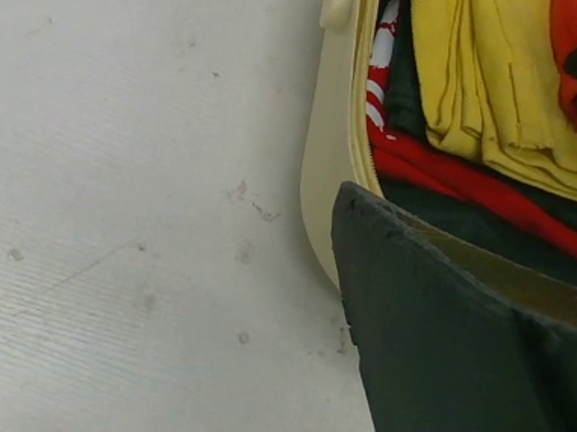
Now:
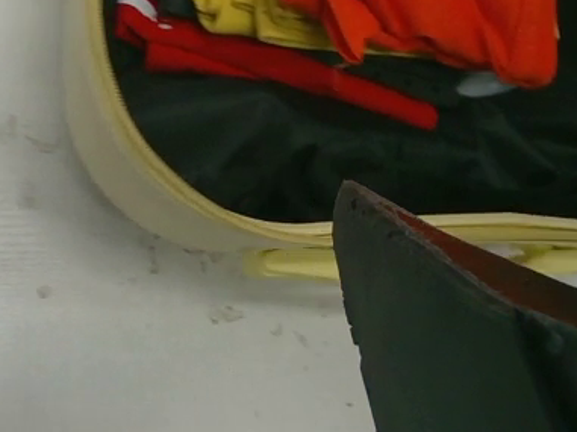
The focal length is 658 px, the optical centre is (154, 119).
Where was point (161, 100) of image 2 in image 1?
hidden
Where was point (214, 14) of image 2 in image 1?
[442, 133]
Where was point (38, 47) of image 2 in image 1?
[274, 132]
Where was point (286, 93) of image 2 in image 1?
[494, 219]
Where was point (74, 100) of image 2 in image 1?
[318, 171]
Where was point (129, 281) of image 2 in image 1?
[317, 353]
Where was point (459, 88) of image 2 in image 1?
out of view
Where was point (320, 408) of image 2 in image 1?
out of view
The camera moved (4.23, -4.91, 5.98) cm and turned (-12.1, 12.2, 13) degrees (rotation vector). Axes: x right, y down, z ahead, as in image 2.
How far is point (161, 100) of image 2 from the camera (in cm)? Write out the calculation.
Same point in image 1: hidden, so can't triangulate
Depth: about 35.9 cm
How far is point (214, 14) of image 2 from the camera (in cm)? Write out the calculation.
Same point in image 1: (442, 133)
Lens distortion: small
Without the rotation = (442, 133) rotated by (12.1, -12.2, -13) degrees = (274, -51)
Parallax in y = -51 - 14 = -65 px
Pixels from centre = -51 - 119 = -170 px
Depth = (focal length * move down - pixels from centre * move ahead) / parallax = (658 * (-4.91) - (-170) * 5.98) / (-65) = (-3230.78 - (-1016.6)) / (-65) = -2214.18 / (-65) = 34.1 cm
